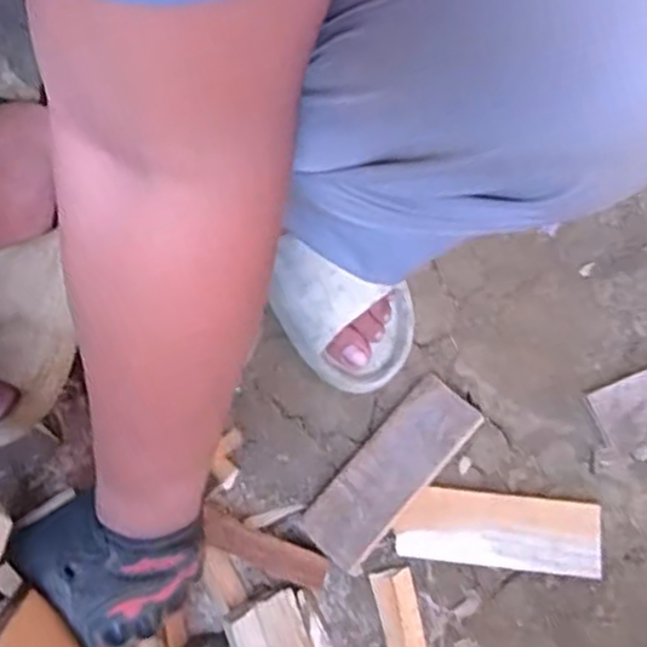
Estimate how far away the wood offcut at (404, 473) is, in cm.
63.7
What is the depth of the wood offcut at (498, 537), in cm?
64.4
